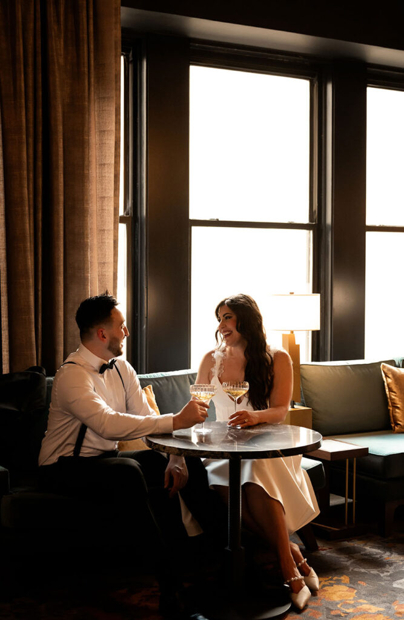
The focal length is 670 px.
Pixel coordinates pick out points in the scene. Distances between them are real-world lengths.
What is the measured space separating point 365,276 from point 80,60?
254 cm

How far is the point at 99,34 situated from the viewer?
3844mm

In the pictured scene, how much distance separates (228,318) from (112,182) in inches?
50.2

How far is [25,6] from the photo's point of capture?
3.63 m

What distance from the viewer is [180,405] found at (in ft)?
12.2

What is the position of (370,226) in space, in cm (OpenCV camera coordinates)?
(127, -63, 505)

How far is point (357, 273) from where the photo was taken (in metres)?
4.92

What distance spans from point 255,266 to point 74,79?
5.77 feet

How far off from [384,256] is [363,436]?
66.9 inches

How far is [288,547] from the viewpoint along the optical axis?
8.80ft

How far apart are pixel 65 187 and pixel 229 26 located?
152 cm

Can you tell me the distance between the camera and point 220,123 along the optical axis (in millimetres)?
4602

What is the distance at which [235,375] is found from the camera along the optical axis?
10.3 ft

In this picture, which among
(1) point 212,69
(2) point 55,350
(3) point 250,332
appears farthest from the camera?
(1) point 212,69

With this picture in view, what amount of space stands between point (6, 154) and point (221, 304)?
4.82 feet

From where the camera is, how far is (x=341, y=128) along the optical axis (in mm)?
4816

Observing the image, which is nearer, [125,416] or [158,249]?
[125,416]

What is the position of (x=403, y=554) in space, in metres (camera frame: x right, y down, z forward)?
(0.98, 1.19, 3.27)

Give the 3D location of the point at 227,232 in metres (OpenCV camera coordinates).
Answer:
(0.18, -0.54, 4.64)

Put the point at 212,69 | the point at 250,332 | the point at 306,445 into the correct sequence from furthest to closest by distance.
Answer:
the point at 212,69 → the point at 250,332 → the point at 306,445

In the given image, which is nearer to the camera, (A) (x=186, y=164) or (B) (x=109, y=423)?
(B) (x=109, y=423)

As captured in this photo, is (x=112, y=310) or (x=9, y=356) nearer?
(x=112, y=310)

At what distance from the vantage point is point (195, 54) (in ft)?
14.6
